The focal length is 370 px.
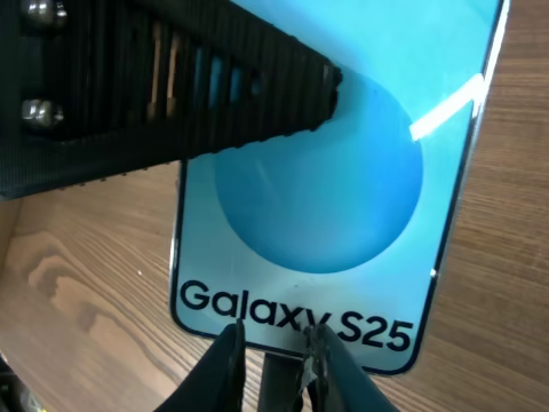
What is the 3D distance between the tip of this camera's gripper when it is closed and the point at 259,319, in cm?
0.8

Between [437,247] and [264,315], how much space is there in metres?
0.047

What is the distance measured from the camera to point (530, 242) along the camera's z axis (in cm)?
26.6

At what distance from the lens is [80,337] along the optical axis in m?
0.538

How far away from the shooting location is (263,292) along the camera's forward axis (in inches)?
3.84

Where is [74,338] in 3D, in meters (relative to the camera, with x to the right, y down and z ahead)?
(-0.292, 0.194, 0.544)

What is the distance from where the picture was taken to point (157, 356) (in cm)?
44.8

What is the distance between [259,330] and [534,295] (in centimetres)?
25.0

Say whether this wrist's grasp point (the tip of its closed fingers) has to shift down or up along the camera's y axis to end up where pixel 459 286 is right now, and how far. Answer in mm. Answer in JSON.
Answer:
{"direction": "down", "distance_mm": 28}

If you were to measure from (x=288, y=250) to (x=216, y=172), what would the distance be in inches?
1.07

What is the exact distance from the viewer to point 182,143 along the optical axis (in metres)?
0.083

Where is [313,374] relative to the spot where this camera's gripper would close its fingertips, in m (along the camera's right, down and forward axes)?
(0.009, 0.009, 0.001)

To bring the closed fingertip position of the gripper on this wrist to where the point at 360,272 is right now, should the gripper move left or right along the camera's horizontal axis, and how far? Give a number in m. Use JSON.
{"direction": "right", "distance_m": 0.021}

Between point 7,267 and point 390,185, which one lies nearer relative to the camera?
point 390,185

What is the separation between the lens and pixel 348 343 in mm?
96

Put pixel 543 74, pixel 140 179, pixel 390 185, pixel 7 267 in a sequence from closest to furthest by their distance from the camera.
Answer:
pixel 390 185, pixel 543 74, pixel 140 179, pixel 7 267

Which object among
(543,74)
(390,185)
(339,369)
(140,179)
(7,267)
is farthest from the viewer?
(7,267)

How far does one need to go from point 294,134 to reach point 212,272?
0.042m

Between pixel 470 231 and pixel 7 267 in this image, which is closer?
pixel 470 231

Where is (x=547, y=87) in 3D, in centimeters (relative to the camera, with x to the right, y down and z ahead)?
(20.9, -9.0, 27.8)

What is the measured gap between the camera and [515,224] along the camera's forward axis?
273mm

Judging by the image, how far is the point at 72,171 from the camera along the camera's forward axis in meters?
0.080

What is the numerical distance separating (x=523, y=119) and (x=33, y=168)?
32.4cm

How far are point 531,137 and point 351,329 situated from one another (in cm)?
26.7

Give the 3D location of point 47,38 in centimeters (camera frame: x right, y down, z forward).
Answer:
(-4.7, -3.5, 7.7)

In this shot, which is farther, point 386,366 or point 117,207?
point 117,207

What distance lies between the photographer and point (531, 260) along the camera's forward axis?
26.4 cm
